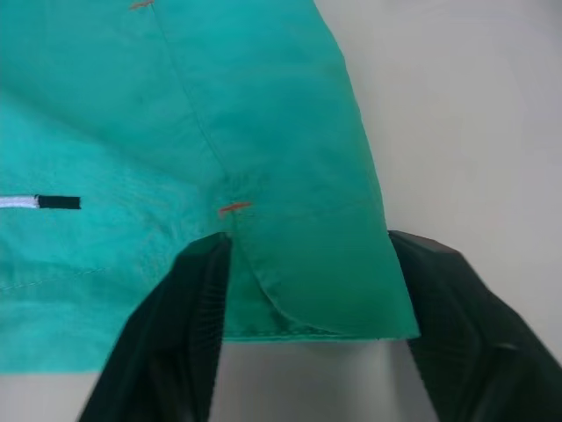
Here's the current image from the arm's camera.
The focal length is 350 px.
Figure out whether the spot at pixel x=76, y=197 or the spot at pixel x=170, y=31 is nearer the camera.
The spot at pixel x=76, y=197
How much further from the lens than the spot at pixel x=334, y=364 is the spot at pixel x=315, y=56?
Approximately 30 mm
How far into the scene is the spot at pixel x=289, y=90, counting from the camera?
Approximately 115 mm
Tell me how far into the scene the spot at pixel x=280, y=200 sits, measured from the camera.
Approximately 105 mm
Distance, the spot at pixel x=280, y=200 to the spot at pixel x=76, y=197?
Approximately 75 mm
what depth is the spot at pixel x=199, y=171 at
Approximately 115 mm
